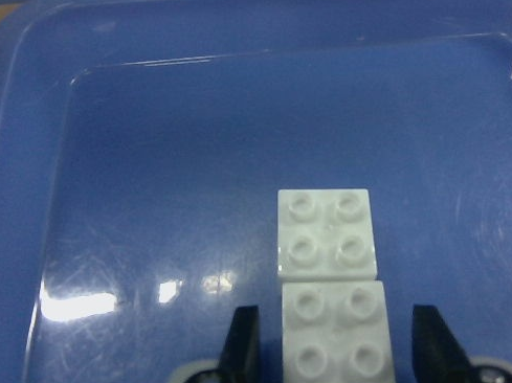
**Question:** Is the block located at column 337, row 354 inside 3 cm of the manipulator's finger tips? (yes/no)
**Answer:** yes

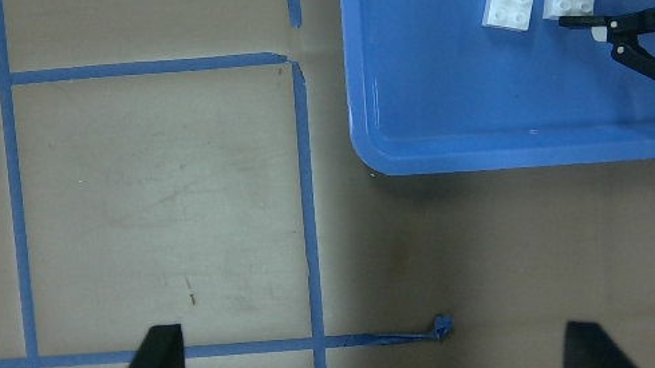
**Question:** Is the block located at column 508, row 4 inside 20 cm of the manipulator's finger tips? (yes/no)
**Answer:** no

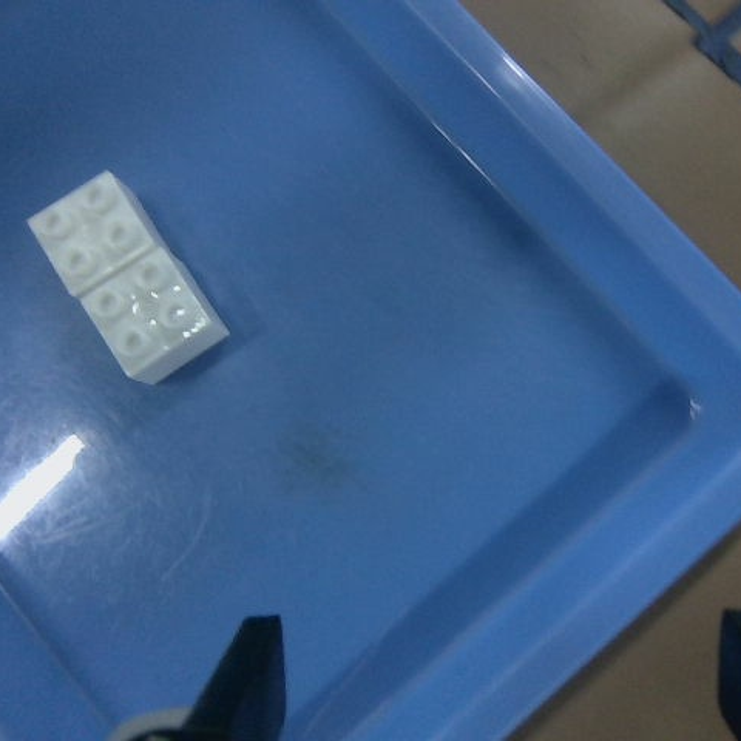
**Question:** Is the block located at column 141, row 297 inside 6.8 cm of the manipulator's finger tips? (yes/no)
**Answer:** no

